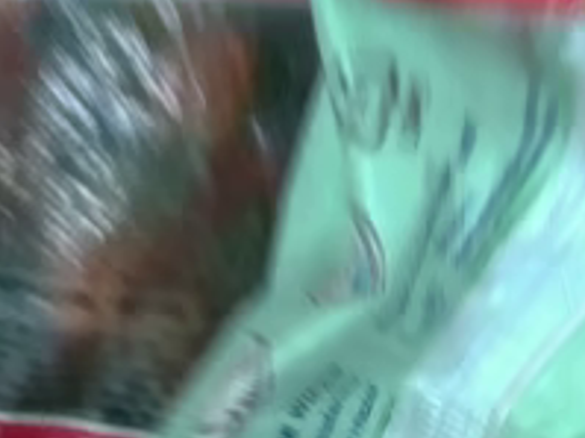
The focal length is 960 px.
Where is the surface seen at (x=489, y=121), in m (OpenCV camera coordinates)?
(0.020, -0.010, 0.101)

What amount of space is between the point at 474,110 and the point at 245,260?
0.155ft

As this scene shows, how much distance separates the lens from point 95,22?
5.39 inches

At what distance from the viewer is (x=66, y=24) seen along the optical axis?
0.14m

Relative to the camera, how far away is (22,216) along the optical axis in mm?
140

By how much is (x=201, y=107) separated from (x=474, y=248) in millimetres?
49

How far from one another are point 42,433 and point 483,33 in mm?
85

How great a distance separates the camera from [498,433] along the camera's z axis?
0.10m

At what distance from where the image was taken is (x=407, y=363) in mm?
103

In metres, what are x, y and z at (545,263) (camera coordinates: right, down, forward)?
(0.026, 0.004, 0.103)

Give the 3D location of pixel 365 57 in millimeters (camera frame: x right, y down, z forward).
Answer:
(7, -17, 102)

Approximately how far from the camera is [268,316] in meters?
0.10

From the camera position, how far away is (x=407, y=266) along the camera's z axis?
99 mm

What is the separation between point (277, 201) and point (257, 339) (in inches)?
1.43

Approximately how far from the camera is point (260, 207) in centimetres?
13.5

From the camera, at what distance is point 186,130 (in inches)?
5.31
